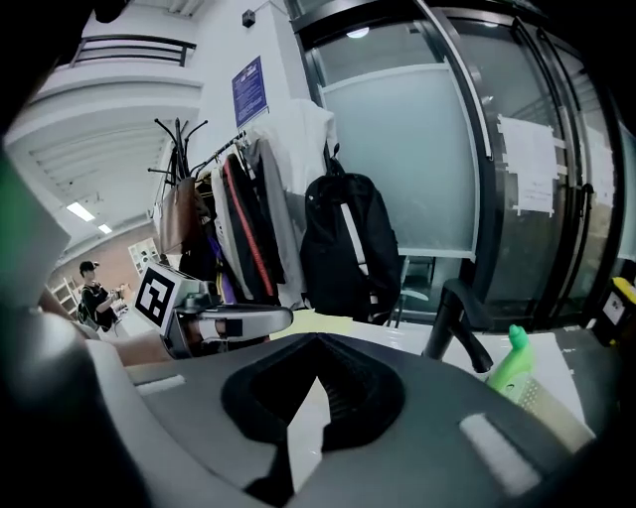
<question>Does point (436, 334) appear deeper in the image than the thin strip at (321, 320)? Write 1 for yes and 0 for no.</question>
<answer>0</answer>
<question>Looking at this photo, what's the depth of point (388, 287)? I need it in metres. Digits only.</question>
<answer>0.441</answer>
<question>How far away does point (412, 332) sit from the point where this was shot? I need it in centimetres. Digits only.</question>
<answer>28.9</answer>
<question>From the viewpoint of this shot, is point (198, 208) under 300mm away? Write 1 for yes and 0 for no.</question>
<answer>0</answer>
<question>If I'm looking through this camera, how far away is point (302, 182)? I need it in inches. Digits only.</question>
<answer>21.2</answer>
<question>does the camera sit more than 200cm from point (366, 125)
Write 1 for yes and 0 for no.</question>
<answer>0</answer>
